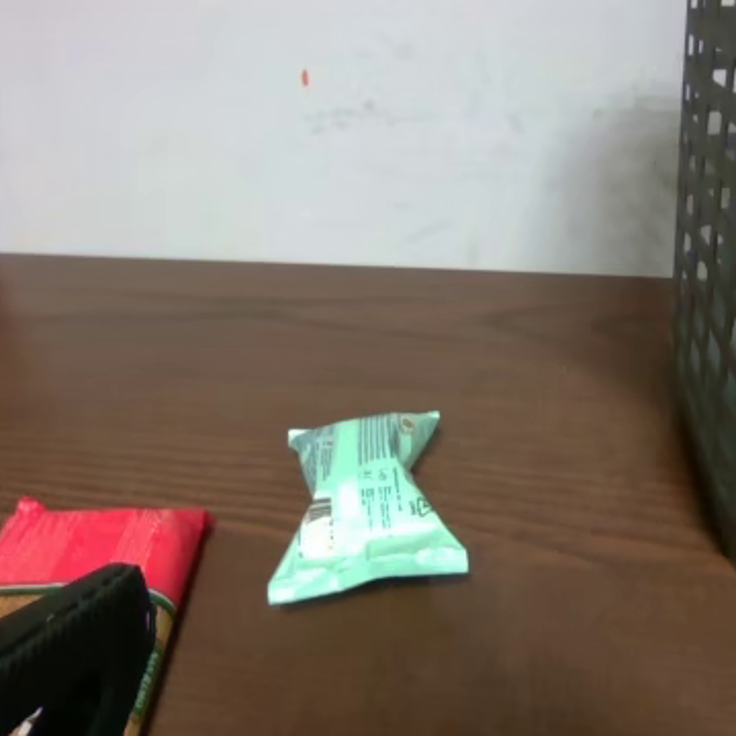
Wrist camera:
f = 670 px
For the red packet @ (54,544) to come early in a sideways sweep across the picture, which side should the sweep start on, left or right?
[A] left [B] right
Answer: [A]
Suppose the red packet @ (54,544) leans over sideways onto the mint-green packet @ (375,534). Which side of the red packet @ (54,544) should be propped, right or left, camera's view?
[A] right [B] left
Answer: [A]
